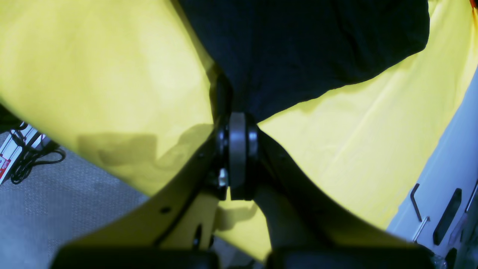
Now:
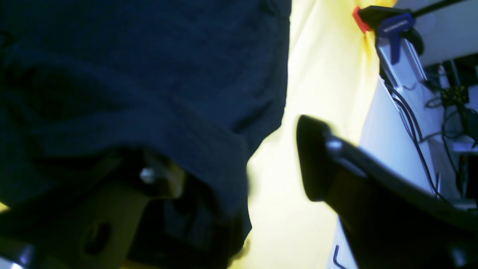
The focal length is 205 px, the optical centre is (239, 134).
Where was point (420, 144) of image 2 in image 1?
out of view
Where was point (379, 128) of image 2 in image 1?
[475, 99]
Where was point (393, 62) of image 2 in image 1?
out of view
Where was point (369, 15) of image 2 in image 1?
out of view
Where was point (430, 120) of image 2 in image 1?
out of view
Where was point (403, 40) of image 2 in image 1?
out of view
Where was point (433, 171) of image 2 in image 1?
out of view
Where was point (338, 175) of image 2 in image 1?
on the gripper
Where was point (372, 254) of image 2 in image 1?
on the gripper
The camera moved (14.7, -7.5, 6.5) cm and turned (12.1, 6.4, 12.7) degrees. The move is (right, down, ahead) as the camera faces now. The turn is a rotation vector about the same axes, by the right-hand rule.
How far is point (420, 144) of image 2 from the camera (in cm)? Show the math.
Match in image 1: out of view, so can't triangulate
Depth by eye ≈ 66.1 cm
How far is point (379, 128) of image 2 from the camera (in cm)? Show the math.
Match in image 1: (475, 99)
Lens distortion: too large to triangulate
Depth by eye ≈ 47.2 cm
